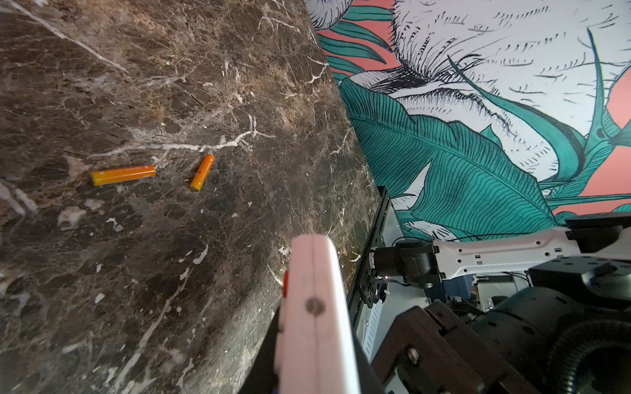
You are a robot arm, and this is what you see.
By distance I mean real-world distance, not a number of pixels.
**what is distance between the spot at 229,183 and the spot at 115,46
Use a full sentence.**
The distance separating the spot at 229,183 and the spot at 115,46 is roughly 16.0 centimetres.

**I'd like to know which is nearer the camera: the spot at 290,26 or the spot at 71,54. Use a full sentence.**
Depth-wise, of the spot at 290,26 and the spot at 71,54, the nearer is the spot at 71,54.

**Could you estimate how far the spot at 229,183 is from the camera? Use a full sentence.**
The spot at 229,183 appears at a camera distance of 27.6 centimetres.

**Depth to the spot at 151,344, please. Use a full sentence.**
Seen from the camera, the spot at 151,344 lies at a depth of 18.2 centimetres.

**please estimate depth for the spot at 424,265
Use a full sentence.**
The camera sees the spot at 424,265 at a depth of 44.0 centimetres.

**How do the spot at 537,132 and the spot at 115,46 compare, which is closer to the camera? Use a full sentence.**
Of the spot at 537,132 and the spot at 115,46, nearest the camera position is the spot at 115,46.

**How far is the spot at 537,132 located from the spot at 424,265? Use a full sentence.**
The spot at 537,132 and the spot at 424,265 are 44.3 centimetres apart.

